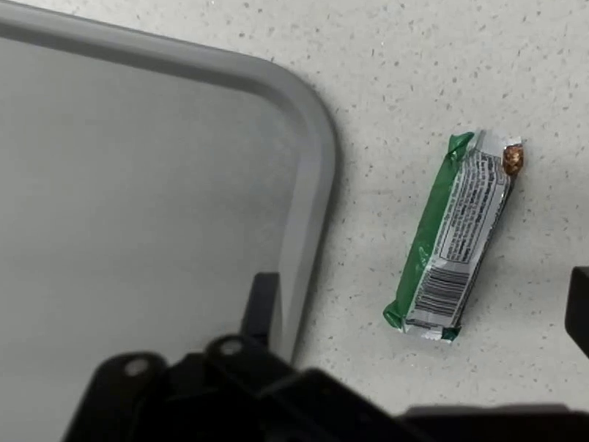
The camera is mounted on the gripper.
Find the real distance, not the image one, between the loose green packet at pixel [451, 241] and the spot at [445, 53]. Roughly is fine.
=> 11 cm
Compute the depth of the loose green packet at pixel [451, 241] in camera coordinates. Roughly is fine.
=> 30 cm
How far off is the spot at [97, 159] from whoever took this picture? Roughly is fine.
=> 32 cm
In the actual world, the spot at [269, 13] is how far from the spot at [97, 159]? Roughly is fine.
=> 13 cm
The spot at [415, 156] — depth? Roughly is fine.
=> 32 cm
